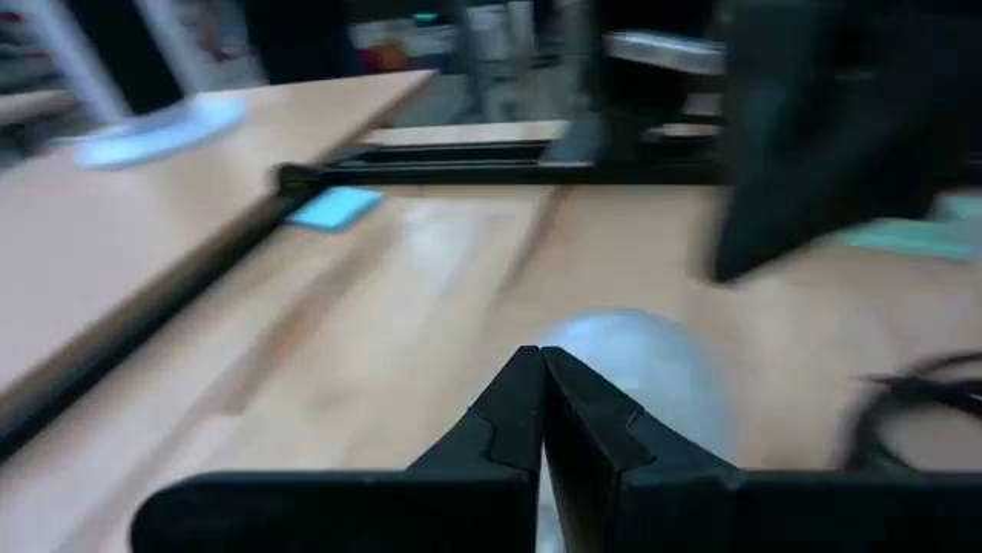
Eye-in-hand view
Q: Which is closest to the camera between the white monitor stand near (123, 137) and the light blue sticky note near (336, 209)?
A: the light blue sticky note
